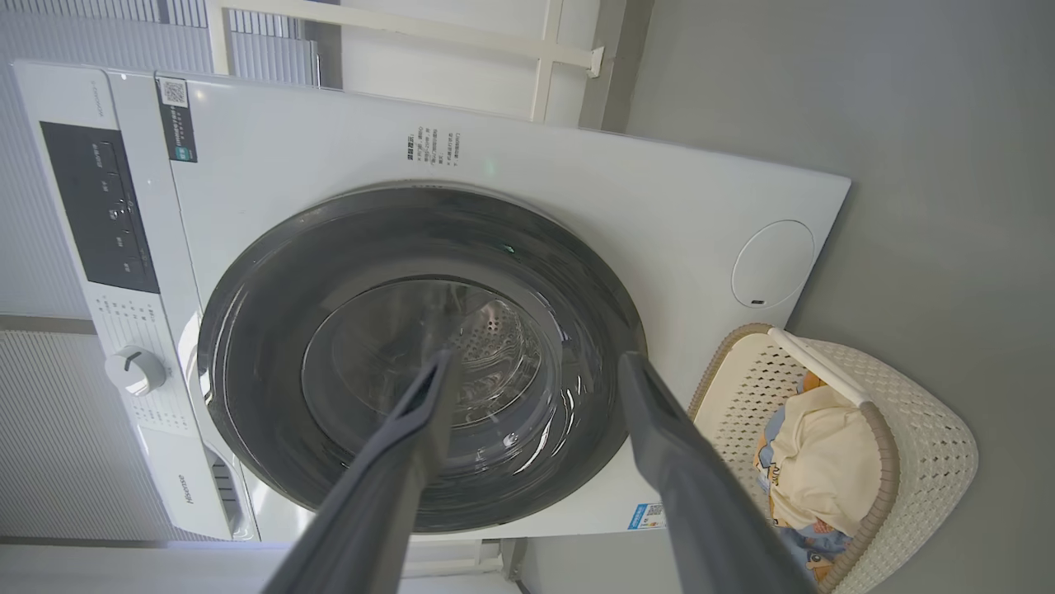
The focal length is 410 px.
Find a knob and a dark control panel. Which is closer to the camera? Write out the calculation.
Knob: at (132, 370), depth ≈ 40.6 cm
Dark control panel: at (90, 205), depth ≈ 34.6 cm
Depths: 34.6 < 40.6
Answer: dark control panel
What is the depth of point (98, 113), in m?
0.314
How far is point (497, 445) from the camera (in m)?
0.535
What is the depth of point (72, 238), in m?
0.359
